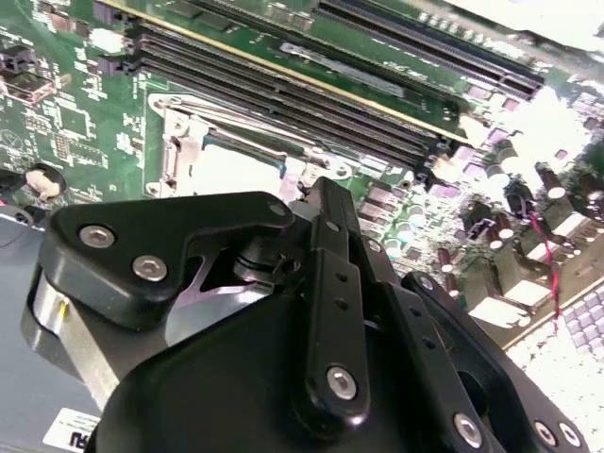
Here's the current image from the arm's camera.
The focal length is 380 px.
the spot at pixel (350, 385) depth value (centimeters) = 6.2
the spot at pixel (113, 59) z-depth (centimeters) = 15.1
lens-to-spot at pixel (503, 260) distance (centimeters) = 19.4
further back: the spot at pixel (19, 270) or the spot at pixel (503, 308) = spot at pixel (19, 270)
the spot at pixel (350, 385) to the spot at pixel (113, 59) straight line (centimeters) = 15.4
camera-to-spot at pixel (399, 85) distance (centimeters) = 14.6
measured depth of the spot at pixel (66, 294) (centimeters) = 7.0
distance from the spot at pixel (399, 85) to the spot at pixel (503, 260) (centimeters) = 11.0
